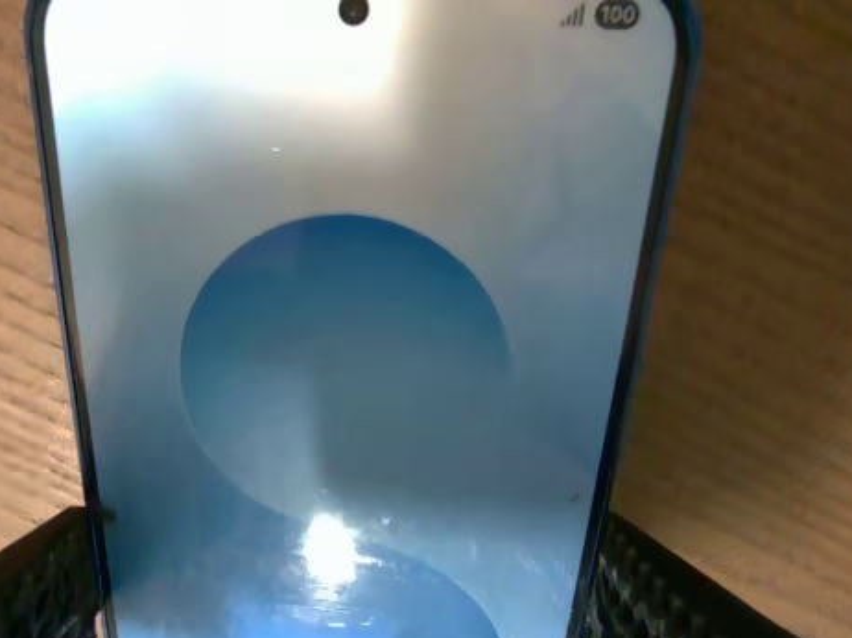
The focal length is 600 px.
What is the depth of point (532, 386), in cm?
7.9
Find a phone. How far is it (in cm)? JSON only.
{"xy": [356, 176], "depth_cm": 7.2}
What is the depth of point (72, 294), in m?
0.080
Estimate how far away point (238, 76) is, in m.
0.069
